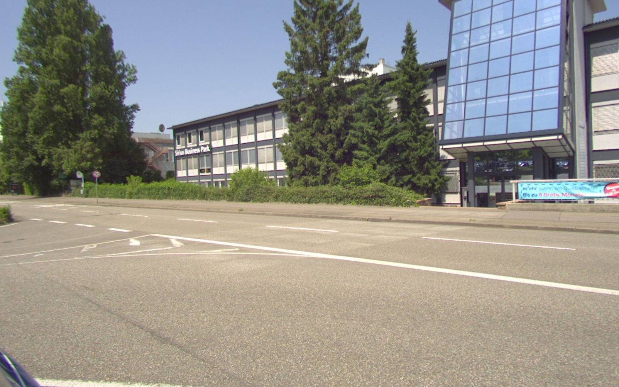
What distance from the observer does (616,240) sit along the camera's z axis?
30.6 feet

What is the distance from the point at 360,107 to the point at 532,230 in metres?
20.3

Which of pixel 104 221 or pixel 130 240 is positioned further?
pixel 104 221

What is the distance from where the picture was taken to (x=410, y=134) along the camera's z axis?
26.4m

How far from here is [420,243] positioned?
936cm

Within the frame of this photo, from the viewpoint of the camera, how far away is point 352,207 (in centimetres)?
2014

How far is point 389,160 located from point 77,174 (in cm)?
4002

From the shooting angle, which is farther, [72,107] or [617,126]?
[72,107]

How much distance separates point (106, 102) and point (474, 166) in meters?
51.9

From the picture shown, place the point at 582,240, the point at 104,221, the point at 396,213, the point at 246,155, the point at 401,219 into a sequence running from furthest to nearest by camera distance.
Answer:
the point at 246,155 → the point at 104,221 → the point at 396,213 → the point at 401,219 → the point at 582,240

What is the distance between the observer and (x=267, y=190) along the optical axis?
25454 millimetres

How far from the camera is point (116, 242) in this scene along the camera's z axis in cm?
1128

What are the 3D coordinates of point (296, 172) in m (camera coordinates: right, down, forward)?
(-0.90, -1.55, 28.54)

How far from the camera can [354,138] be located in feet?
82.3

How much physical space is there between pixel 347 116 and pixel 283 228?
52.5 feet

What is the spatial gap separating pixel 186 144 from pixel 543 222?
52032 millimetres

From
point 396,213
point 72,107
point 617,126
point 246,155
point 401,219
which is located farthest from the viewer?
point 72,107

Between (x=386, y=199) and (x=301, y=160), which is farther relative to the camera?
(x=301, y=160)

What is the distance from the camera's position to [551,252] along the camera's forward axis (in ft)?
25.5

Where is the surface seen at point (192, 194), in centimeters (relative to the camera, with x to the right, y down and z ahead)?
(-941, 2, 3149)

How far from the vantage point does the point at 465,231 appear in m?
11.8

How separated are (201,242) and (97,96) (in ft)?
172

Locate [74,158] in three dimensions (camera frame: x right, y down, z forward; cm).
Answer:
(-3098, -448, 5174)
